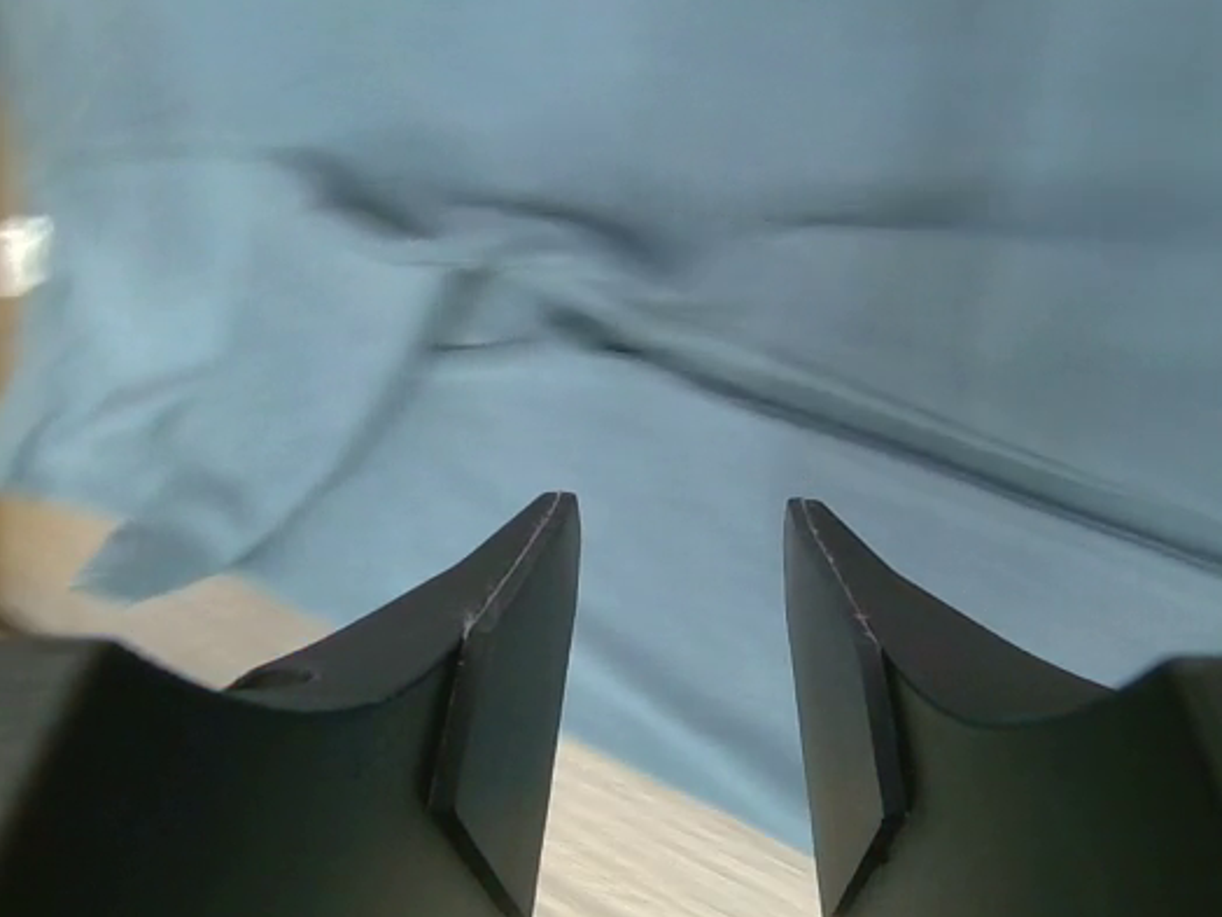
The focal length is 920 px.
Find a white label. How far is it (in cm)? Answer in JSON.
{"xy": [19, 243], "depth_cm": 35.7}
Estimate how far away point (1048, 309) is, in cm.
20.0
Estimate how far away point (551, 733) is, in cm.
12.6
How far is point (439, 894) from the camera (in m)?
0.074
